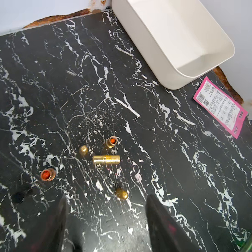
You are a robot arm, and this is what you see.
how far is the hand from the uncapped lipstick at (111, 142) at the finger tips
Tell me briefly.
=> The uncapped lipstick at (111, 142) is 7.2 inches away.
What is the lateral distance, with direction, from the gripper tips to the gold cap at (121, 193)? Tell me briefly.
=> Probably 1.0 inches right.
How far must the jaws travel forward to reach the level of the gold cap at (121, 193)? Tell me briefly.
=> It's 4.9 inches.
